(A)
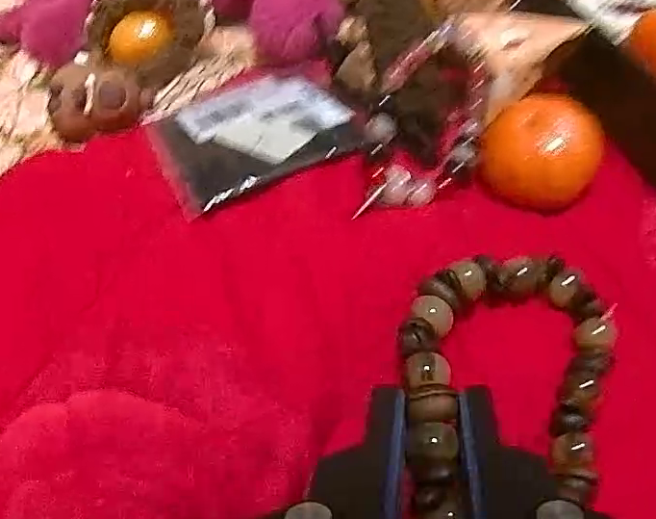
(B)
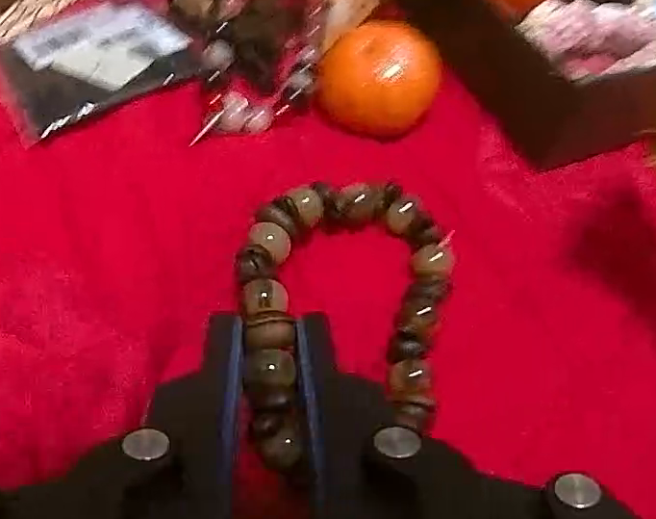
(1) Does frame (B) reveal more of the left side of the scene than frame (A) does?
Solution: No
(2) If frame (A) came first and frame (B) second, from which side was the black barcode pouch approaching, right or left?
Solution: Right
